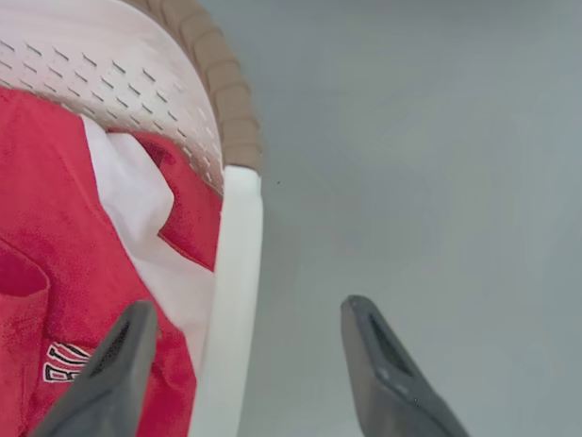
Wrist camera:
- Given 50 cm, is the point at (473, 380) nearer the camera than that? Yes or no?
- yes
